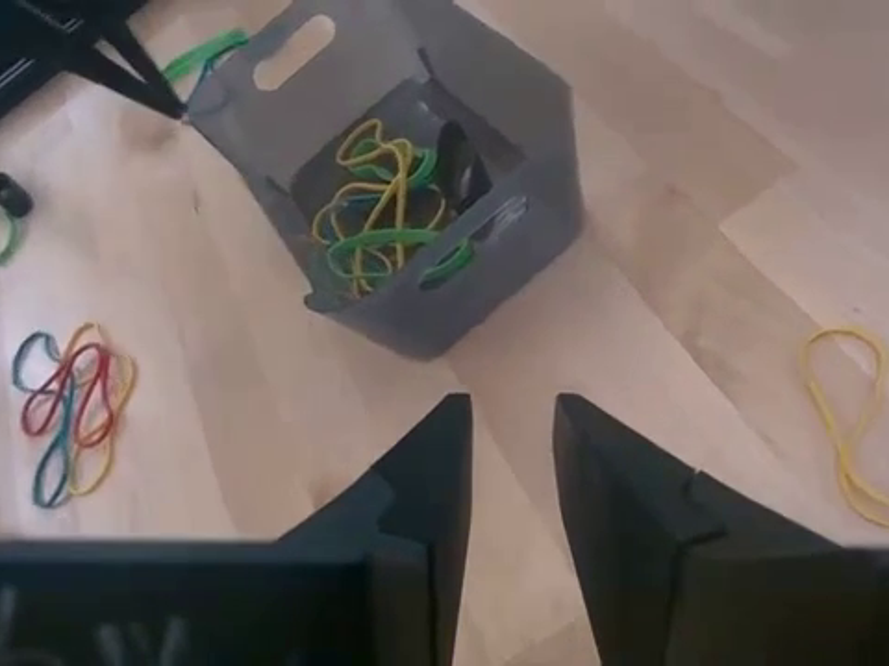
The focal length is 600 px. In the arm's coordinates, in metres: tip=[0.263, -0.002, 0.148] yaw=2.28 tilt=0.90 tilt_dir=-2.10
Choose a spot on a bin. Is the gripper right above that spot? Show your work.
Bin: pixel (417, 167)
Spot straight below the gripper: (630, 546)
Error right in the image ≈ -0.083 m
Error up in the image ≈ 0.194 m
Image right, in the arm's axes = (cos(yaw), sin(yaw)) = (cos(2.28), sin(2.28)) = (-0.651, 0.759)
Image up, in the arm's axes = (-sin(yaw), cos(yaw)) = (-0.759, -0.651)
Move = error right × image right + error up × image up = -0.083 × (-0.651, 0.759) + 0.194 × (-0.759, -0.651) = (-0.093, -0.189) m
Goal = tip + move = (0.263, -0.002) + (-0.093, -0.189) = (0.170, -0.191) m
Length of the move = √((-0.093)² + (-0.189)²) = 0.211 m
Lined up (within 0.02 m)? 0.211 ≥ 0.02, so no
